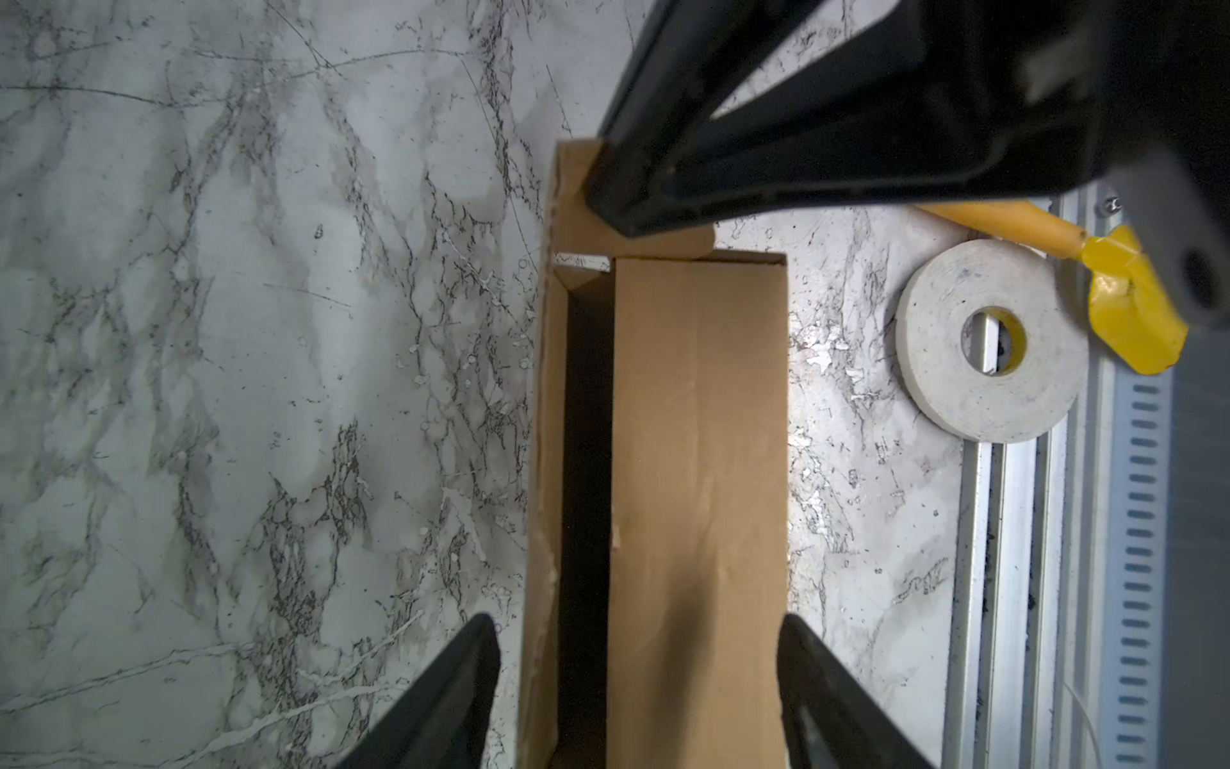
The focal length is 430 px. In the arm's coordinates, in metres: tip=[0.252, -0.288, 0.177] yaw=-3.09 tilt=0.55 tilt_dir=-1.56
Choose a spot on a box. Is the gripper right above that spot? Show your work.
Box: pixel (655, 570)
Spot straight below the gripper: (627, 614)
Gap right in the picture ≈ 0.008 m
Gap up in the picture ≈ 0.010 m
Picture right, in the arm's axes = (cos(yaw), sin(yaw)) = (cos(-3.09), sin(-3.09)) = (-0.999, -0.052)
Picture up, in the arm's axes = (-sin(yaw), cos(yaw)) = (0.052, -0.999)
Move = gap right × picture right + gap up × picture up = 0.008 × (-0.999, -0.052) + 0.010 × (0.052, -0.999) = (-0.007, -0.010) m
New position = tip + move = (0.252, -0.288) + (-0.007, -0.010) = (0.245, -0.298) m
Distance to move = √((-0.007)² + (-0.010)²) = 0.012 m
Lined up (within 0.02 m)? 0.012 < 0.02, so yes
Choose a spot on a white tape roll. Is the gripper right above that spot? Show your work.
White tape roll: pixel (993, 276)
Spot straight below the gripper: (627, 614)
Gap right in the picture ≈ 0.232 m
Gap up in the picture ≈ 0.134 m
Picture right, in the arm's axes = (cos(yaw), sin(yaw)) = (cos(-3.09), sin(-3.09)) = (-0.999, -0.052)
Picture up, in the arm's axes = (-sin(yaw), cos(yaw)) = (0.052, -0.999)
Move = gap right × picture right + gap up × picture up = 0.232 × (-0.999, -0.052) + 0.134 × (0.052, -0.999) = (-0.225, -0.146) m
New position = tip + move = (0.252, -0.288) + (-0.225, -0.146) = (0.027, -0.434) m
Distance to move = √((-0.225)² + (-0.146)²) = 0.268 m
Lined up (within 0.02 m)? 0.268 ≥ 0.02, so no
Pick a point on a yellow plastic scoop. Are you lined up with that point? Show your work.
Yellow plastic scoop: pixel (1138, 324)
Spot straight below the gripper: (627, 614)
Gap right in the picture ≈ 0.311 m
Gap up in the picture ≈ 0.104 m
Picture right, in the arm's axes = (cos(yaw), sin(yaw)) = (cos(-3.09), sin(-3.09)) = (-0.999, -0.052)
Picture up, in the arm's axes = (-sin(yaw), cos(yaw)) = (0.052, -0.999)
Move = gap right × picture right + gap up × picture up = 0.311 × (-0.999, -0.052) + 0.104 × (0.052, -0.999) = (-0.305, -0.120) m
New position = tip + move = (0.252, -0.288) + (-0.305, -0.120) = (-0.053, -0.408) m
Distance to move = √((-0.305)² + (-0.120)²) = 0.328 m
Lined up (within 0.02 m)? 0.328 ≥ 0.02, so no
